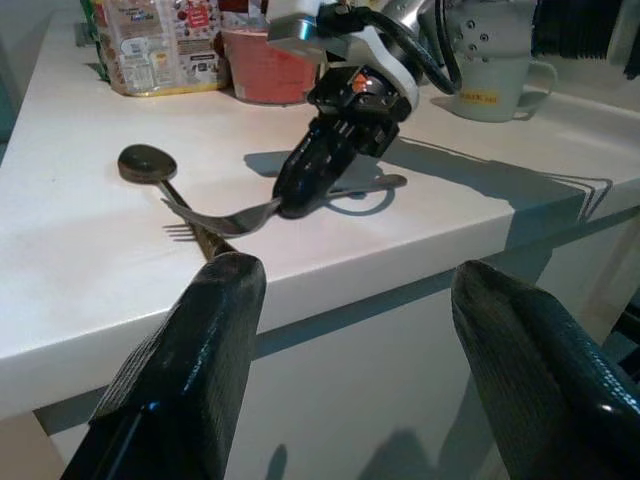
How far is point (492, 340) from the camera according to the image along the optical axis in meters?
0.080

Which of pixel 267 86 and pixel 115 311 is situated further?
pixel 267 86

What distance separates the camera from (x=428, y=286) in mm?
301

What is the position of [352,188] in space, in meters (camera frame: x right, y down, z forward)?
(0.023, -0.038, 0.307)

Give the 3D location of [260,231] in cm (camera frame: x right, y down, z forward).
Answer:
(-3.8, -0.5, 24.9)

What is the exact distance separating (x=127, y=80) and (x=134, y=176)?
273 mm

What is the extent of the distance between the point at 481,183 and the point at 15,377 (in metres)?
0.319

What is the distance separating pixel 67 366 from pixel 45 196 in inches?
6.02

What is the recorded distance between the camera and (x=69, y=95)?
0.506 meters

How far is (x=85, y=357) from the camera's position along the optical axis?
0.587ft

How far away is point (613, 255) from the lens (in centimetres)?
44.8

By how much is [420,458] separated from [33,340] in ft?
1.447

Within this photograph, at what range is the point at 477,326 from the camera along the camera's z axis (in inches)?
3.44

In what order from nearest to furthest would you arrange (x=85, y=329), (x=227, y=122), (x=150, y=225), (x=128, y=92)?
(x=85, y=329)
(x=150, y=225)
(x=227, y=122)
(x=128, y=92)

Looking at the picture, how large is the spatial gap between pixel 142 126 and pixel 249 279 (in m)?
0.389

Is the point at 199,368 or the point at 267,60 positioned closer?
the point at 199,368

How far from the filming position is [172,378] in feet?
0.196

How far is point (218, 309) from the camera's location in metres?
0.072

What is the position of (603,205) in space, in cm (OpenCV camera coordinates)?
(24.5, -2.9, 34.7)

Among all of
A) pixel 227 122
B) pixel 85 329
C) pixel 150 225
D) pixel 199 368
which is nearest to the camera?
pixel 199 368

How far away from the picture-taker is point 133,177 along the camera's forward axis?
0.299 metres

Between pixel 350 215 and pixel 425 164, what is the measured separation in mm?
123

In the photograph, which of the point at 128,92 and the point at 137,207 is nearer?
the point at 137,207
